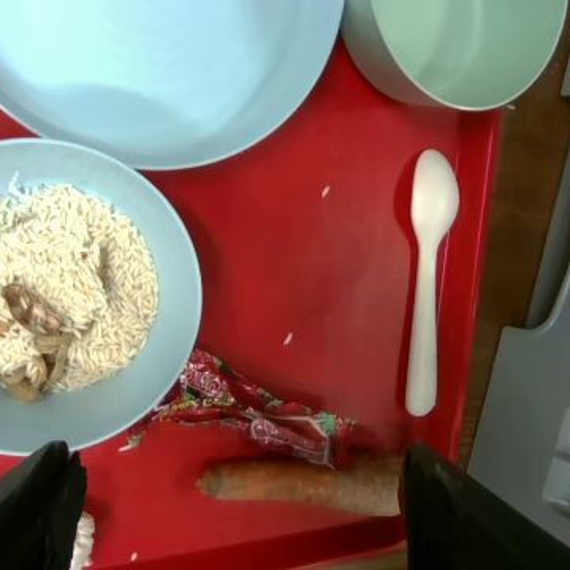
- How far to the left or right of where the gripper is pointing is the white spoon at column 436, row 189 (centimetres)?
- 11.2 cm to the right.
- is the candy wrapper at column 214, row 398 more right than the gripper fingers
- No.
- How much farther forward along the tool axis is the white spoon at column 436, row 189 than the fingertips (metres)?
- Roughly 0.217 m.
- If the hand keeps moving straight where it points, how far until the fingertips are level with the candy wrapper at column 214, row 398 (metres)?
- Roughly 0.142 m.
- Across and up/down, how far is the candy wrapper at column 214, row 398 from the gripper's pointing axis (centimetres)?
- 1.3 cm to the left / 9.6 cm down.
